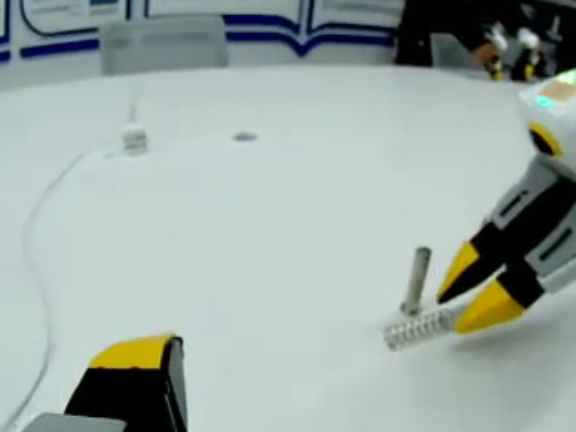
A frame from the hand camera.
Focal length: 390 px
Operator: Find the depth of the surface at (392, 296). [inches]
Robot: 11.7 in
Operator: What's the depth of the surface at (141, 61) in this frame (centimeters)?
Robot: 100.8 cm
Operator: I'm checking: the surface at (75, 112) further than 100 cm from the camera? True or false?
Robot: false
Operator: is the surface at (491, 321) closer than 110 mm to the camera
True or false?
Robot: false
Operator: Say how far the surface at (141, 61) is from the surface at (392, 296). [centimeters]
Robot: 101.0 cm
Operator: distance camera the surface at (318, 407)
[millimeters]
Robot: 215 mm
